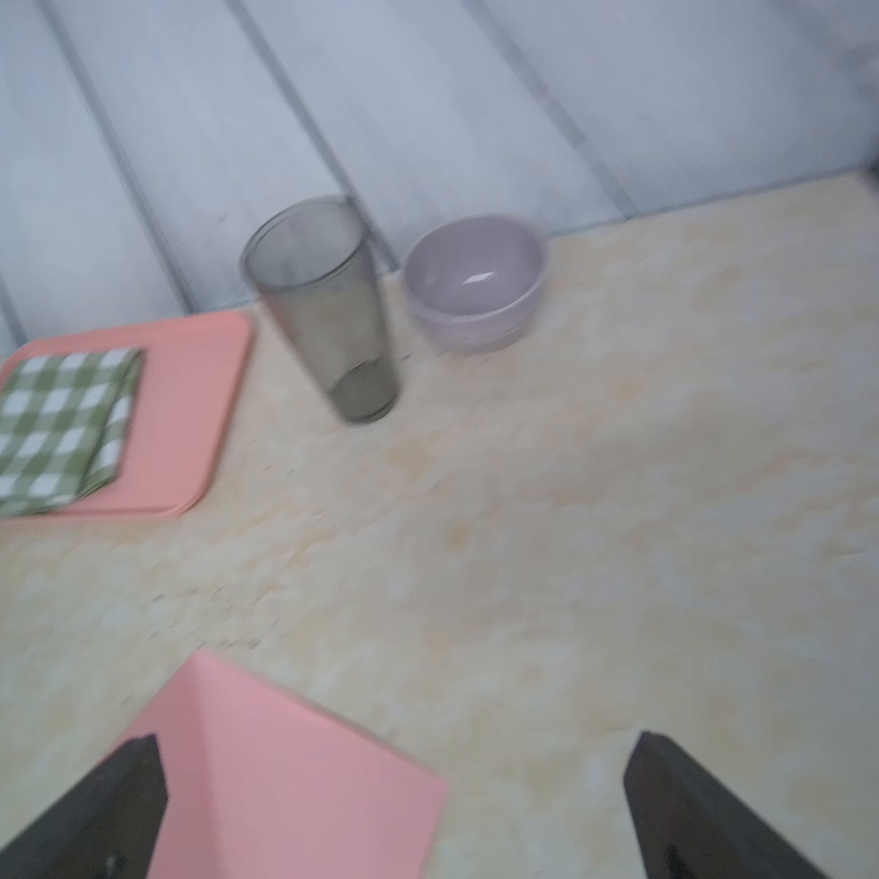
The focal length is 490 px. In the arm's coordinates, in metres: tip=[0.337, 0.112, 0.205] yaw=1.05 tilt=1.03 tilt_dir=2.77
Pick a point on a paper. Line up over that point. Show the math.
Paper: pixel (286, 777)
Going straight down, the gripper lands at: (495, 777)
Gap right in the picture ≈ -0.119 m
Gap up in the picture ≈ 0.000 m
Picture right, in the arm's axes = (cos(yaw), sin(yaw)) = (cos(1.05), sin(1.05)) = (0.498, 0.867)
Picture up, in the arm's axes = (-sin(yaw), cos(yaw)) = (-0.867, 0.498)
Move = gap right * picture right + gap up * picture up = -0.119 * (0.498, 0.867) + 0.000 * (-0.867, 0.498) = (-0.059, -0.103) m
Target = tip + move = (0.337, 0.112) + (-0.059, -0.103) = (0.278, 0.009) m
Distance to move = sqrt((-0.059)^2 + (-0.103)^2) = 0.119 m
Already lined up (within 0.02 m)? 0.119 >= 0.02, so no
